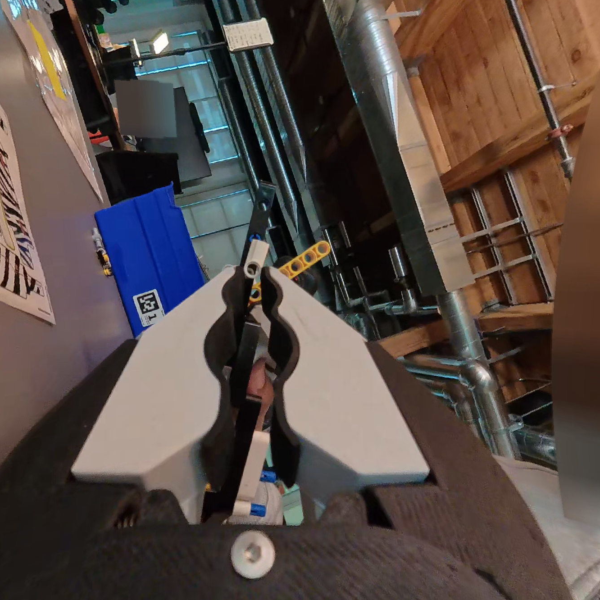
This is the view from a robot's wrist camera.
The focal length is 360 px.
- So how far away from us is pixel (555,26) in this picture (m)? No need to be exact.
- Approximately 2.52 m.
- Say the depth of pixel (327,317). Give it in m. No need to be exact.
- Approximately 0.11 m.
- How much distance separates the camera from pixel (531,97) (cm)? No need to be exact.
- Approximately 279 cm.
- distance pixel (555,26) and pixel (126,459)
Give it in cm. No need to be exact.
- Approximately 340 cm.
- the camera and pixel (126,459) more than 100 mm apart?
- Nope.
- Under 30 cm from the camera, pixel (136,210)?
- Nope.
